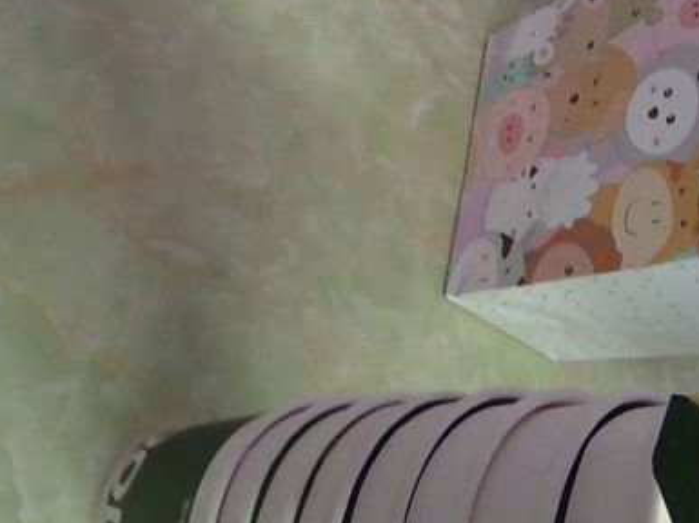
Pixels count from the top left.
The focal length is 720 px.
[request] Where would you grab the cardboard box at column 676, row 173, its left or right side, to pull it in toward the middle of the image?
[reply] left
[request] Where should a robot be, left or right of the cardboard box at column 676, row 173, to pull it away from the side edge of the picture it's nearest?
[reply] left
